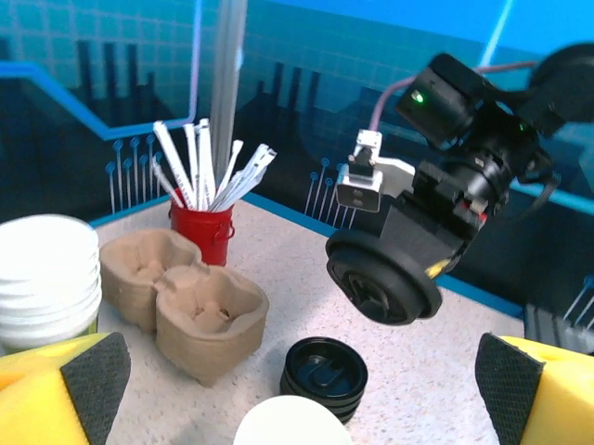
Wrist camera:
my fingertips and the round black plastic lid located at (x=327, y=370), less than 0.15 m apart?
no
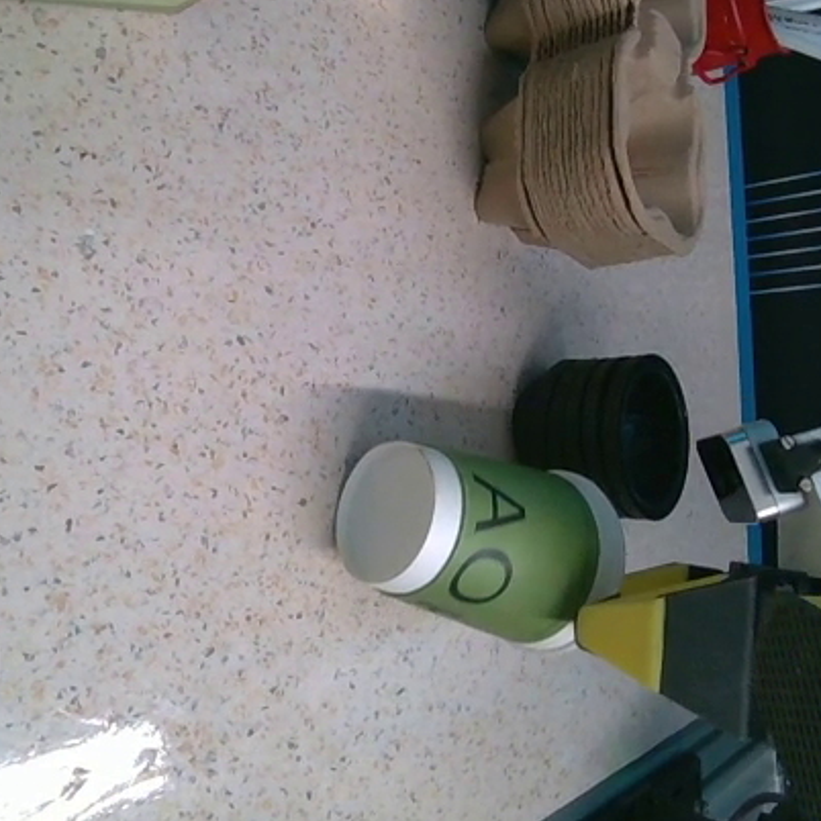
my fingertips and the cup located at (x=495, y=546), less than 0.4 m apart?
yes
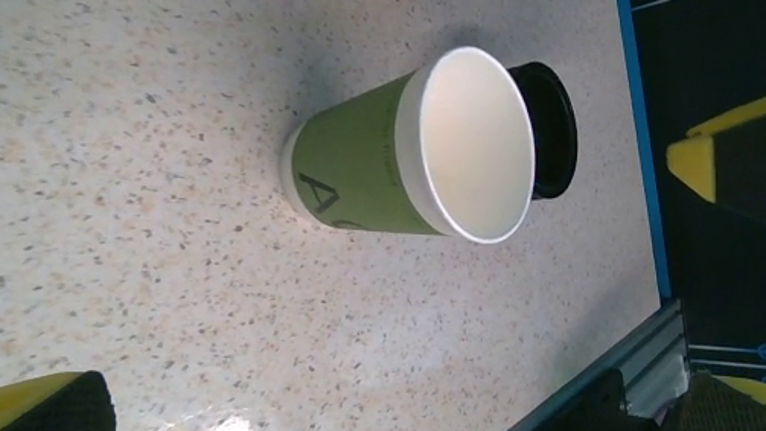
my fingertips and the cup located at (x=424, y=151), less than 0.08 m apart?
no
